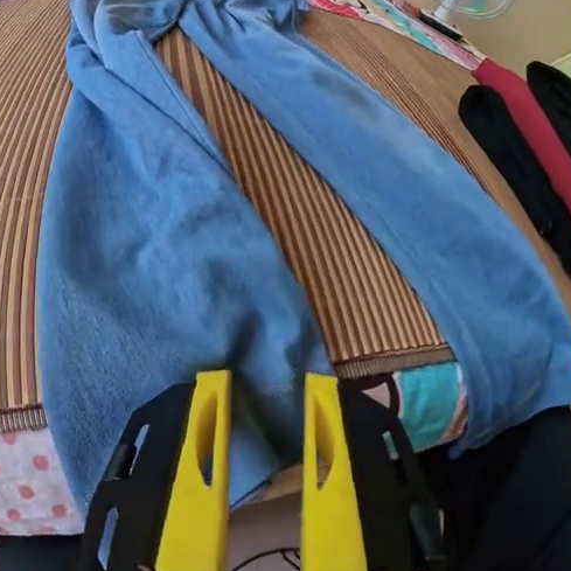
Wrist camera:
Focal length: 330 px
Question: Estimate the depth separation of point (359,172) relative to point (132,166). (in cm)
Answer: 8.9 centimetres

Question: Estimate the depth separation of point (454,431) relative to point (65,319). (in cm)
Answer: 10.5 centimetres

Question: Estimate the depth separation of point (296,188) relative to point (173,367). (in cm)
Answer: 11.1 centimetres

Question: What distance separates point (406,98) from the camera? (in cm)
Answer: 46.2 centimetres

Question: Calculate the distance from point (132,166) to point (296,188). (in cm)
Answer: 12.0 centimetres

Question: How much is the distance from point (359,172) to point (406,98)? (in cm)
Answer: 27.8 centimetres

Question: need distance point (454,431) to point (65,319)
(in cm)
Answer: 29.6 centimetres

